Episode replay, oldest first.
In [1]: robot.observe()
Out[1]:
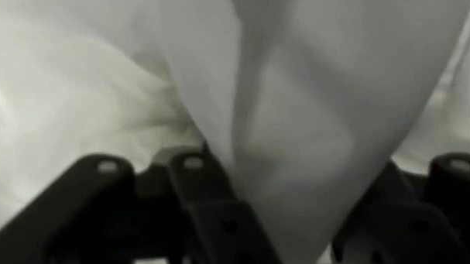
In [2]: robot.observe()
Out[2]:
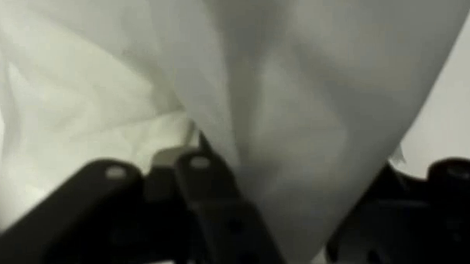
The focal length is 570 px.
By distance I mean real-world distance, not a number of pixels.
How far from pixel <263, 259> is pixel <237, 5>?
7.3 centimetres
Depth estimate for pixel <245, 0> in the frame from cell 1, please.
13.9 centimetres
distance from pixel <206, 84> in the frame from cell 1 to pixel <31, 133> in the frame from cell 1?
5.9 centimetres
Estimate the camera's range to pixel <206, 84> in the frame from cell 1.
13.5 centimetres
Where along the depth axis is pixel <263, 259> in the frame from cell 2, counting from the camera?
9.0 centimetres
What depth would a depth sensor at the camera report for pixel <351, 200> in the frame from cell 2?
13.0 centimetres
